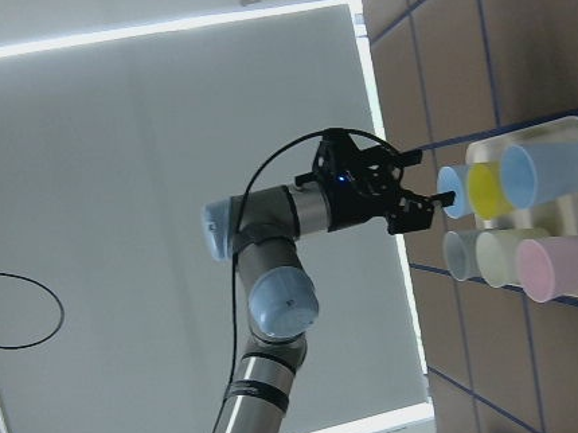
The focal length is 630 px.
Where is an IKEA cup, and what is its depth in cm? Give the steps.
Location: (555, 265)
Endpoints: (555, 237), (567, 292)
Size in the image = √((567 − 555)² + (292 − 237)²) = 56 px
Real size ≈ 6.6 cm
Distance = focal length × real size / size in the image = 630 × 6.6 / 56 = 74.2 cm
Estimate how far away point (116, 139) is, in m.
2.242
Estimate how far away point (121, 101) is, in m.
2.229
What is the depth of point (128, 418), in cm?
238.6
